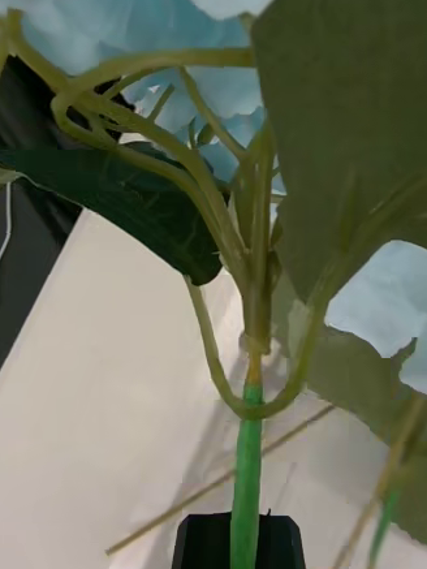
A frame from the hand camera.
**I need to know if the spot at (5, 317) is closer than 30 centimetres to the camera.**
No

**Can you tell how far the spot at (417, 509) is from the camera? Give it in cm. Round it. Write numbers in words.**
Twenty-eight centimetres

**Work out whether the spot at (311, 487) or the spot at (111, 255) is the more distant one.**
The spot at (111, 255)

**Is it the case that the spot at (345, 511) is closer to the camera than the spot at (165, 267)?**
Yes

